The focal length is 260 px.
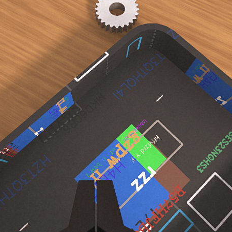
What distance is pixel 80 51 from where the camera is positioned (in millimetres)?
234

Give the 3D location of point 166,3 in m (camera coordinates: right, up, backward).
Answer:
(0.049, 0.109, -0.253)

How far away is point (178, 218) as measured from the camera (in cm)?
19.6

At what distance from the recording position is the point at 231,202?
202mm

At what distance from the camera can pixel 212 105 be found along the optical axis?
223mm

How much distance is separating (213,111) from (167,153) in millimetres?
54

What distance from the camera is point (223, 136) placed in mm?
216

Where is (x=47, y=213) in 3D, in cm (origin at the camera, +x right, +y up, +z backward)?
(-5.2, -7.4, -19.1)

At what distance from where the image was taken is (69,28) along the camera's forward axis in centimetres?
24.0

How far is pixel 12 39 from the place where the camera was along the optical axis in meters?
0.234

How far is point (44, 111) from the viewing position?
185 mm

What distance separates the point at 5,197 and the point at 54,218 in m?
0.041

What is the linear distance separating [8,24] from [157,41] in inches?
5.54

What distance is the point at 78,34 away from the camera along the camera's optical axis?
0.239 meters

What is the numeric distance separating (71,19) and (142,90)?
98mm

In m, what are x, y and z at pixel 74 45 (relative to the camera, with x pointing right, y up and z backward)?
(-0.038, 0.065, -0.236)
